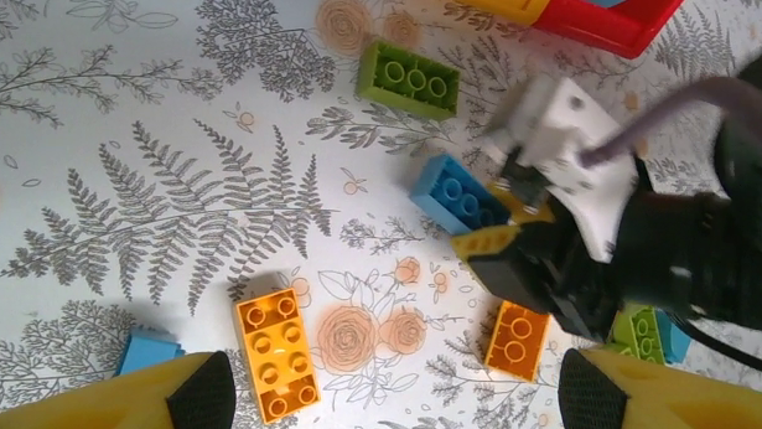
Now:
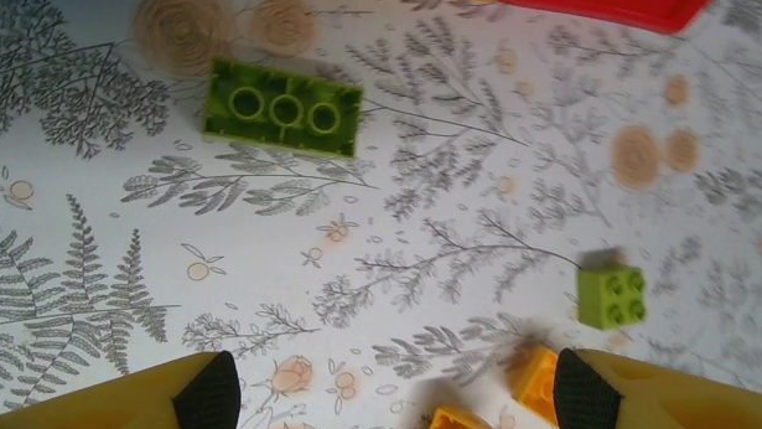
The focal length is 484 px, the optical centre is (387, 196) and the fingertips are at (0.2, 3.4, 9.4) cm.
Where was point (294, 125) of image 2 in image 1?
[421, 89]
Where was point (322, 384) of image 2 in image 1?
[426, 280]
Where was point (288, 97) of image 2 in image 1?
[417, 71]
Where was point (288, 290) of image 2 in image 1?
[405, 208]
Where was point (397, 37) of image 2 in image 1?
[466, 46]
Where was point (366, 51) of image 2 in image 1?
[449, 53]
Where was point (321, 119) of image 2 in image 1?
[436, 87]
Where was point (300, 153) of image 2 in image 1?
[415, 112]
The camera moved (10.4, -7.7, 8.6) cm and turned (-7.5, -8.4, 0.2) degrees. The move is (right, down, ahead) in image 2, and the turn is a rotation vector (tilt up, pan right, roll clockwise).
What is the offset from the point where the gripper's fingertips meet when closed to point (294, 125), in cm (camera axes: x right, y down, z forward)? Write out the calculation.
Same point in image 1: (421, 89)
Lens distortion: small
Without the rotation = (421, 89) rotated by (7.5, 8.4, -0.2) degrees = (496, 17)
Shift in x = 496 - 294 = 202 px
Pixels from centre = 496 - 387 = 109 px
Depth = (focal length · move right - pixels from centre · move ahead) / shift = (484 · 10.4 - 109 · 8.6) / 202 = (5033.6 - 937.4) / 202 = 4096.2 / 202 = 20.3 cm
Right of the camera = (x - centre x) · depth / focal length = (294 - 387) · 20.3 / 484 = -3.9 cm
Down from the camera = (y - centre y) · depth / focal length = (125 - 196) · 20.3 / 484 = -3.0 cm
Offset = (right, down, depth) - fingertips = (-3.9, -3.0, 20.3) - (0.2, 3.4, 9.4) = (-4.1, -6.4, 10.9) cm
Between the fingers? no
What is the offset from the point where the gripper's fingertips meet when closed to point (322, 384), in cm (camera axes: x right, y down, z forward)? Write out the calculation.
Same point in image 1: (426, 280)
Lens distortion: small
Without the rotation = (426, 280) rotated by (7.5, 8.4, -0.2) degrees = (498, 217)
Shift in x = 498 - 322 = 176 px
Pixels from centre = 498 - 387 = 111 px
Depth = (focal length · move right - pixels from centre · move ahead) / shift = (484 · 10.4 - 111 · 8.6) / 176 = (5033.6 - 954.6) / 176 = 4079 / 176 = 23.2 cm
Right of the camera = (x - centre x) · depth / focal length = (322 - 387) · 23.2 / 484 = -3.1 cm
Down from the camera = (y - centre y) · depth / focal length = (384 - 196) · 23.2 / 484 = 9.0 cm
Offset = (right, down, depth) - fingertips = (-3.1, 9.0, 23.2) - (0.2, 3.4, 9.4) = (-3.3, 5.6, 13.8) cm
Between the fingers? no
